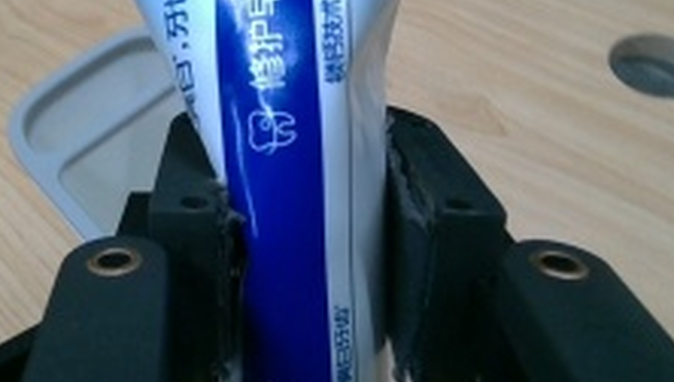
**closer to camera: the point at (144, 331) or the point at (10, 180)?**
The point at (144, 331).

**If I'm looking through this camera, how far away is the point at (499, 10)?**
About 16.0 in.

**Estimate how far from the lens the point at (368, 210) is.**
About 3.4 in.

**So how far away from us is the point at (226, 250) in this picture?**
About 3.1 in.

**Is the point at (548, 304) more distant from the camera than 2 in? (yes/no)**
Yes.

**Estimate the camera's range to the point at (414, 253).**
About 3.2 in.

